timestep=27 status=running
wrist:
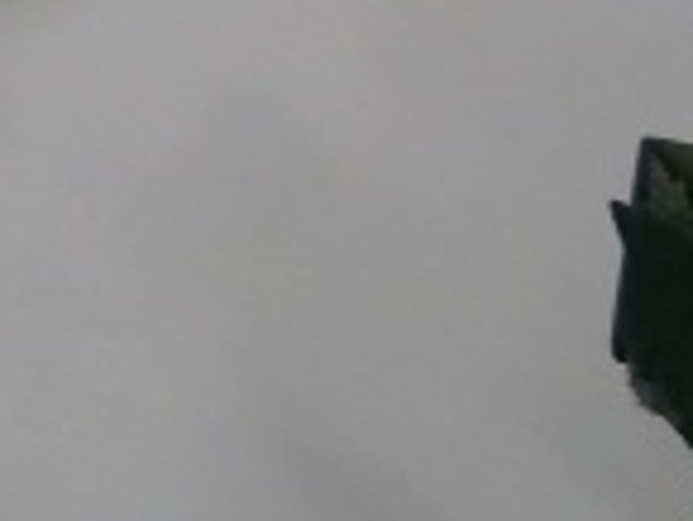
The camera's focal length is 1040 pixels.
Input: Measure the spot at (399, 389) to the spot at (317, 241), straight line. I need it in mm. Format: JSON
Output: {"value_mm": 34}
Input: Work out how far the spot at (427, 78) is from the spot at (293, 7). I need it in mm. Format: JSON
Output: {"value_mm": 38}
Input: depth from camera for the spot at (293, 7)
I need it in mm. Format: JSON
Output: {"value_mm": 237}
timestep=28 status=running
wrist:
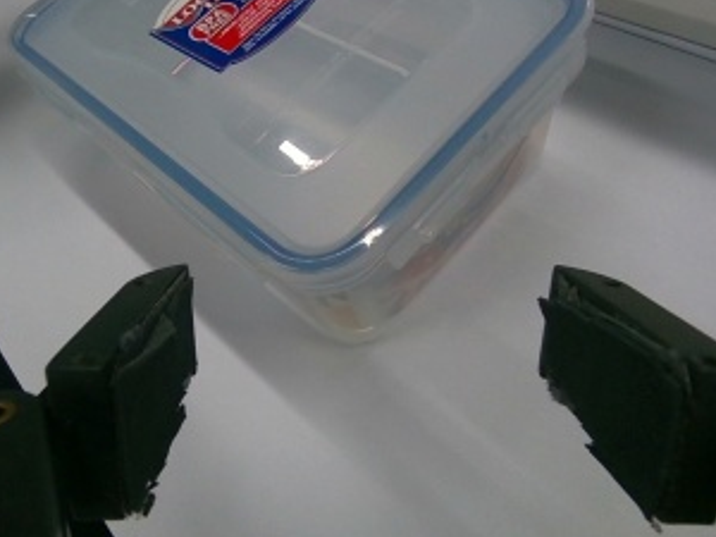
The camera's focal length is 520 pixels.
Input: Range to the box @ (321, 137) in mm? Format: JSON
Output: {"value_mm": 141}
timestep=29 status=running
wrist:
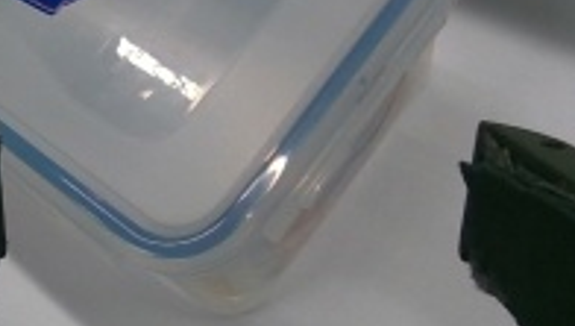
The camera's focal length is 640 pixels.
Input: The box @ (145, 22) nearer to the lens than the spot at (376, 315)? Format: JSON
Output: {"value": true}
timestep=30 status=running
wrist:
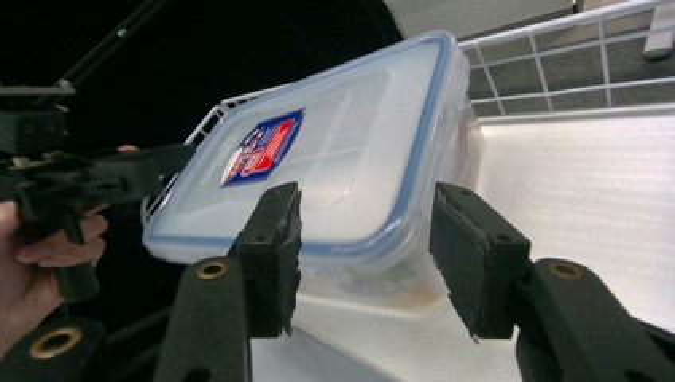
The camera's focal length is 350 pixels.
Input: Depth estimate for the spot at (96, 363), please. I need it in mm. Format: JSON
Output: {"value_mm": 51}
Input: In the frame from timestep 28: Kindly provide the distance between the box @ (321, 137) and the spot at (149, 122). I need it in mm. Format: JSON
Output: {"value_mm": 58}
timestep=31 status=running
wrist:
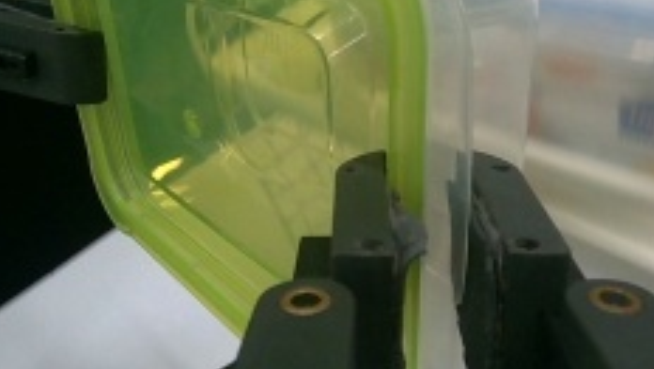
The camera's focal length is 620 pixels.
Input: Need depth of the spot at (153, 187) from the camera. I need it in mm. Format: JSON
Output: {"value_mm": 213}
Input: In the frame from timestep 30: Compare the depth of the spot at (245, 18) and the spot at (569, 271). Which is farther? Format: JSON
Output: {"value": "spot at (245, 18)"}
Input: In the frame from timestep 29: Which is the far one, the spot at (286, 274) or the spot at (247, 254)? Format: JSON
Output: {"value": "spot at (286, 274)"}
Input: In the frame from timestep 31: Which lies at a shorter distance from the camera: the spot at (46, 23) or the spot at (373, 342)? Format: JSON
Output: {"value": "spot at (373, 342)"}
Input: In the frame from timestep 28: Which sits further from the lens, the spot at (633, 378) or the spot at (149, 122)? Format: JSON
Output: {"value": "spot at (149, 122)"}
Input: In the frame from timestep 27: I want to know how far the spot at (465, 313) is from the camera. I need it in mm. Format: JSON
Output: {"value_mm": 200}
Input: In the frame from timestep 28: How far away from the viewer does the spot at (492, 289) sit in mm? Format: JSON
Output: {"value_mm": 187}
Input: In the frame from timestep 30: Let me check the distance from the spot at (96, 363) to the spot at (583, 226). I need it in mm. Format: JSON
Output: {"value_mm": 165}
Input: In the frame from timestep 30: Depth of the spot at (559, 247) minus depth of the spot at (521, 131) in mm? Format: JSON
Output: {"value_mm": -46}
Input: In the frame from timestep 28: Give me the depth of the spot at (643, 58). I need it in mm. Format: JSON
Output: {"value_mm": 221}
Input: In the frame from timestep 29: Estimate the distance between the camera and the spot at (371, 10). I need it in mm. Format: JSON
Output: {"value_mm": 153}
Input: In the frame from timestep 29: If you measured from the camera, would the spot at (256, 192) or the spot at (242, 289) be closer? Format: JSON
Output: {"value": "spot at (256, 192)"}
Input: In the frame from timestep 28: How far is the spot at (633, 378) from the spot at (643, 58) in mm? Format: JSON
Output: {"value_mm": 193}
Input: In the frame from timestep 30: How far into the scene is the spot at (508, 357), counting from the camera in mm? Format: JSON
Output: {"value_mm": 130}
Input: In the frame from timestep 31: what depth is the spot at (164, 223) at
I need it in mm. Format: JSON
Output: {"value_mm": 209}
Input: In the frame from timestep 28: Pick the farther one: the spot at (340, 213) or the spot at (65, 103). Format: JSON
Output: {"value": "spot at (65, 103)"}
